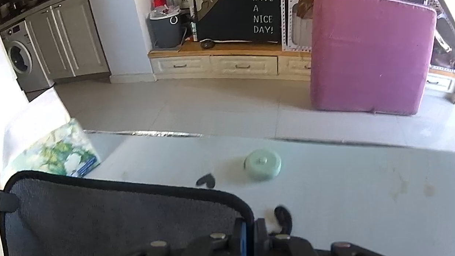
Estimate the camera's range to the round mint-green tape measure at x=263, y=164. Report lengths in cm. Roughly is fine.
=> approx. 38 cm
Hey, how wide's the round mint-green tape measure at x=263, y=164? Report lengths in cm. Roughly is fine.
=> approx. 5 cm
The round mint-green tape measure at x=263, y=164 is how far from the pink cushion at x=371, y=48? Report lengths in cm. Roughly is fine.
=> approx. 136 cm
